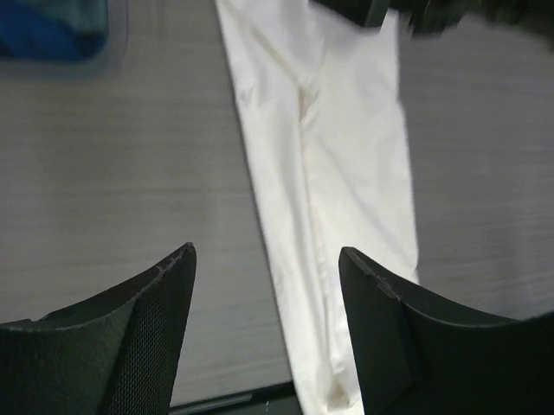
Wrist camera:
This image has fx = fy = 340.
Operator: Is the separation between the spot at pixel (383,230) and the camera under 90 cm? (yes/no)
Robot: Yes.
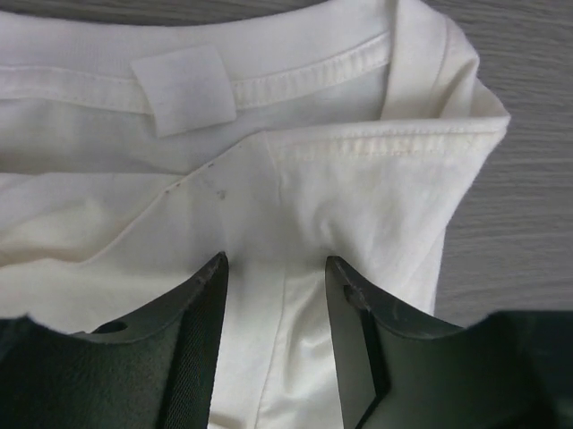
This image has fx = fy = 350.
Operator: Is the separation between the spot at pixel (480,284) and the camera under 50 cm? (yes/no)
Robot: Yes.
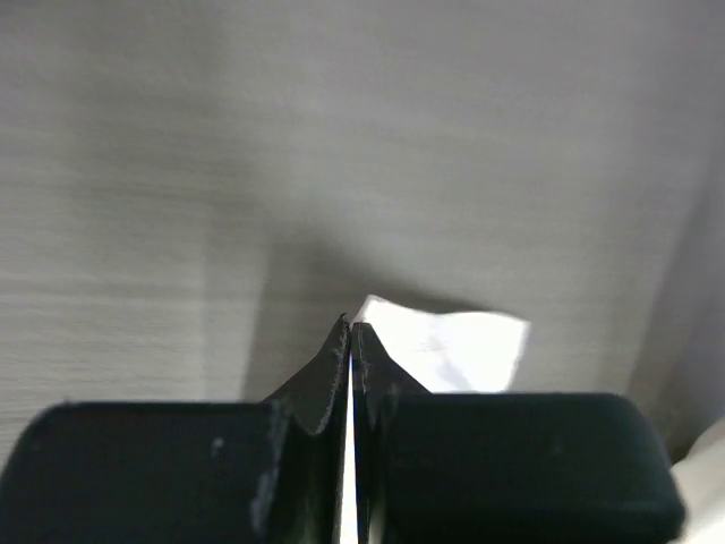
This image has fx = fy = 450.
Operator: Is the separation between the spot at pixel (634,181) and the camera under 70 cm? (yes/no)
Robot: Yes.
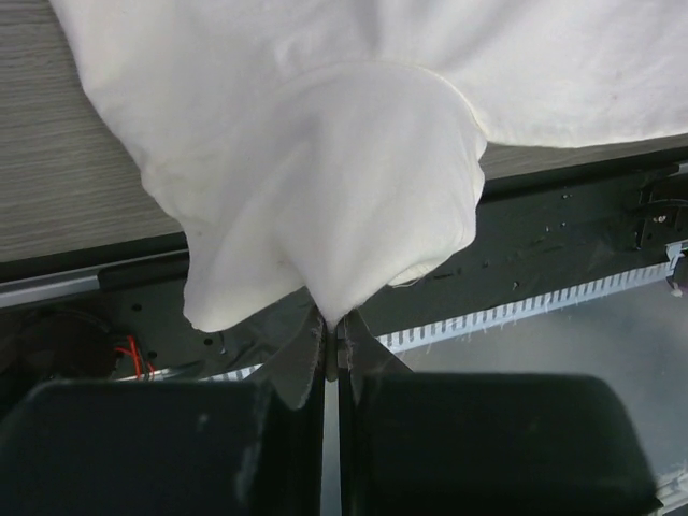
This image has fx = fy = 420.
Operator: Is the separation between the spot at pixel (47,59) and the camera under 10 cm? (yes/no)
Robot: No.
